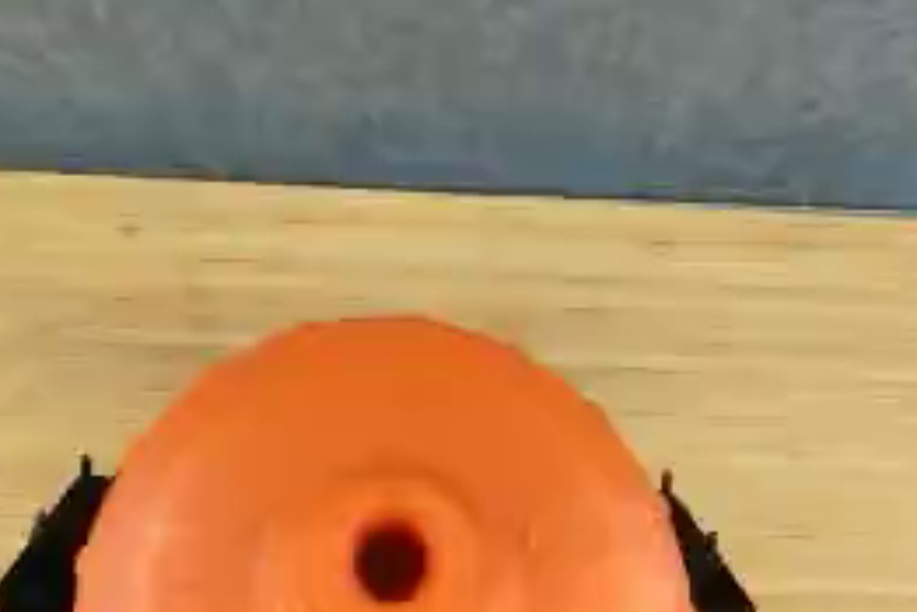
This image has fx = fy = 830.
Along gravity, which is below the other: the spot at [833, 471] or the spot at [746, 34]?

the spot at [833, 471]

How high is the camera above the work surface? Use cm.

roughly 30.1 centimeters

